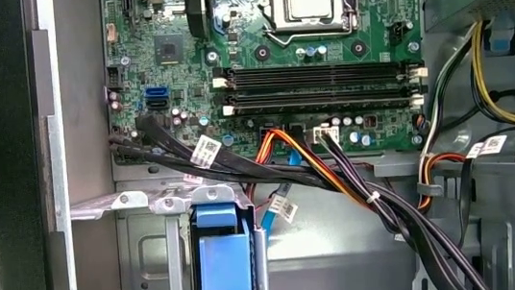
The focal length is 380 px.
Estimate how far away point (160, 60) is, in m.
0.29
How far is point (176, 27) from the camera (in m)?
0.29
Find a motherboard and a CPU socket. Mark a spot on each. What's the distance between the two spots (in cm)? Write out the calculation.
Motherboard: at (234, 44), depth ≈ 29.1 cm
CPU socket: at (305, 1), depth ≈ 28.7 cm
Gap across the image ≈ 6.2 cm
Depth gap = 29.1 − 28.7 = 0.4 cm
Total distance = √(gap across the image² + depth gap²) = √(6.2² + 0.4²) = 6.2 cm
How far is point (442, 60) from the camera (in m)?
0.30
